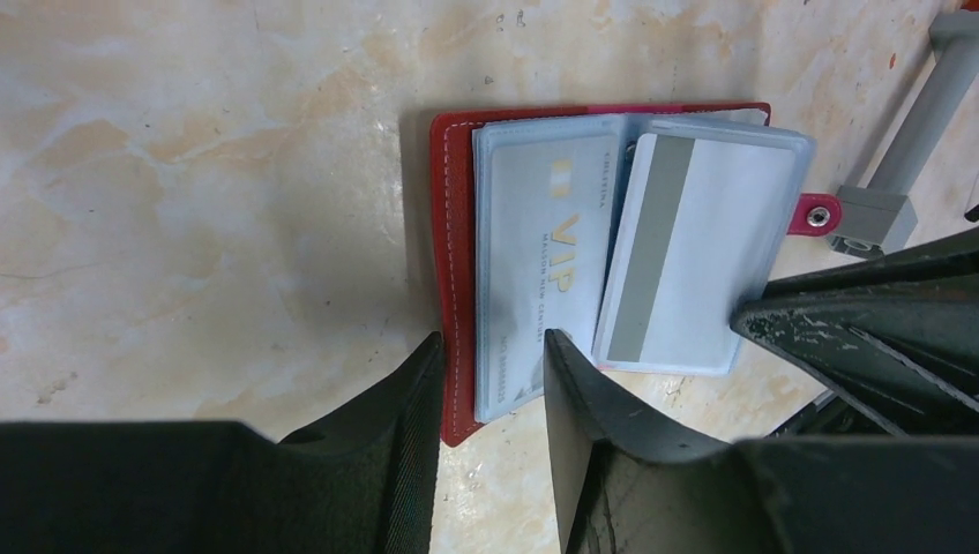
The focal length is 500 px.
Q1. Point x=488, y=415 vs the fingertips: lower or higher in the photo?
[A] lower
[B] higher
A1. [A]

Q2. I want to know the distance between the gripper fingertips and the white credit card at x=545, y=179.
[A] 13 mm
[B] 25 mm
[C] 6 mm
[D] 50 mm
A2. [D]

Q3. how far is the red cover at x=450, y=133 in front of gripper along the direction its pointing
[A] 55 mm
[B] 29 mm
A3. [B]

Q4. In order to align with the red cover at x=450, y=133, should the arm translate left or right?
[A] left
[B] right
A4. [A]

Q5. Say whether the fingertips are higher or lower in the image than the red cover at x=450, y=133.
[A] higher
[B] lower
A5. [B]

